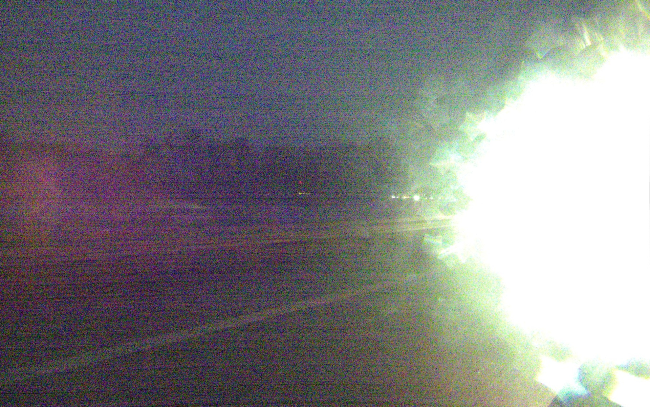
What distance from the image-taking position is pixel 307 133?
2.19m

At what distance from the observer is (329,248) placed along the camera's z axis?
10.5m

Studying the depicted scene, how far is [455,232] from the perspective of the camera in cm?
1620

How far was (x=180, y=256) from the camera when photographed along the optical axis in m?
7.69

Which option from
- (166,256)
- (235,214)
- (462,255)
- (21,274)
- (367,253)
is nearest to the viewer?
(21,274)

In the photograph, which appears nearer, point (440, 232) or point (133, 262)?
point (133, 262)

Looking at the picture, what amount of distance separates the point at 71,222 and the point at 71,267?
43.2 m

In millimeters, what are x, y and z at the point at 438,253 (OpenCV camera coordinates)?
(3581, 1582, 10245)

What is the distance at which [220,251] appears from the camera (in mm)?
8385

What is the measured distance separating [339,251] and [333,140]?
831 centimetres

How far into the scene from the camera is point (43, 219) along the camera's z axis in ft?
146

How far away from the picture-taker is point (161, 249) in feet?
24.8

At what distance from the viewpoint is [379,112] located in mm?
2353

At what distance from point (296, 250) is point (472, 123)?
7.77m

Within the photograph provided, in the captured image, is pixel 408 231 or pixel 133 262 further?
pixel 408 231

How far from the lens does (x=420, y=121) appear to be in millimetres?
2463

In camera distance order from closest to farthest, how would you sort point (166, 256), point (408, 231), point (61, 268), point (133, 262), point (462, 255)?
point (61, 268)
point (133, 262)
point (166, 256)
point (462, 255)
point (408, 231)

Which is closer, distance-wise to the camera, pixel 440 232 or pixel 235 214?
pixel 440 232

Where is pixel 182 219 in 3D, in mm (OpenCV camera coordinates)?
(-20442, 2836, 49916)

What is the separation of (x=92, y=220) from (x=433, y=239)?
4572cm

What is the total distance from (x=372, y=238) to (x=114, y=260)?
311 inches

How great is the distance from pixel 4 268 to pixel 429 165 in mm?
7680

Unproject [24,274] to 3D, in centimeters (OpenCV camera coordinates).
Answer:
(-519, 126, 588)
